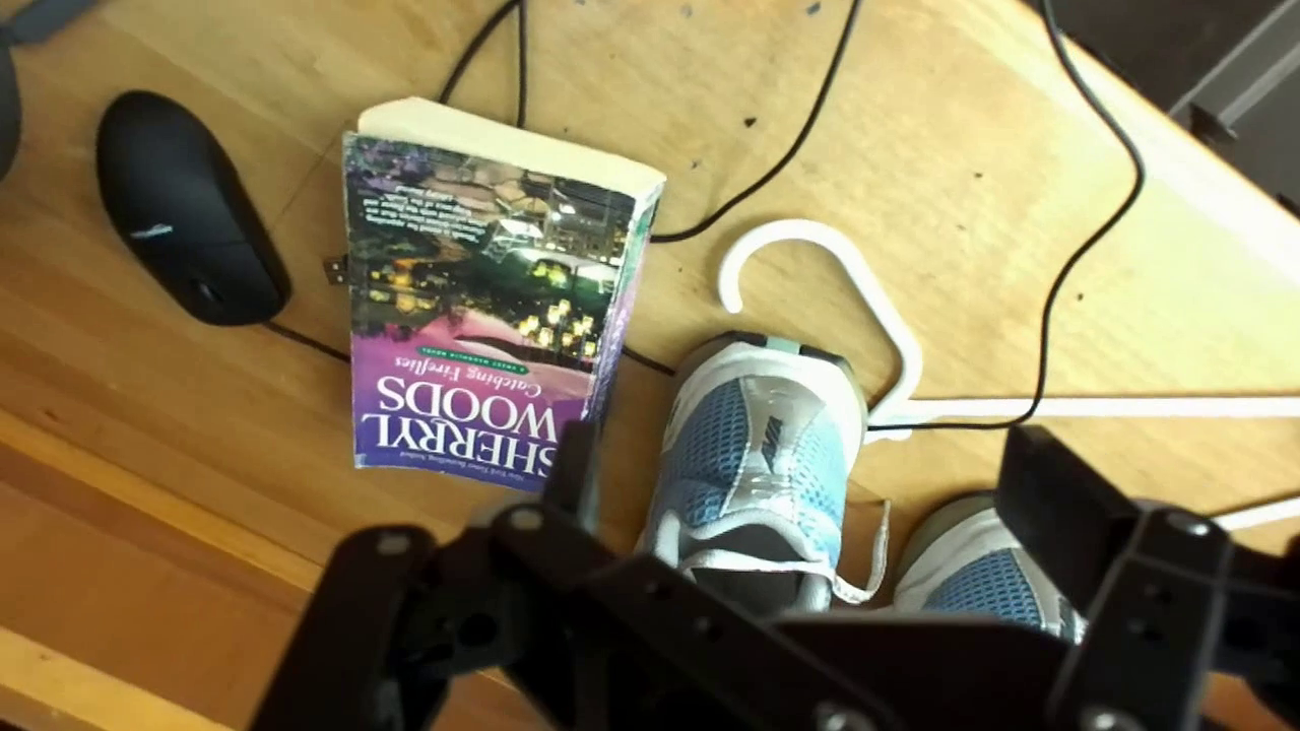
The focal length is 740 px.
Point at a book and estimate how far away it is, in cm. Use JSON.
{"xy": [477, 306], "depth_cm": 28.7}
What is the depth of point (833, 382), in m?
0.322
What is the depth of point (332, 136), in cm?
31.4
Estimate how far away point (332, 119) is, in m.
0.310
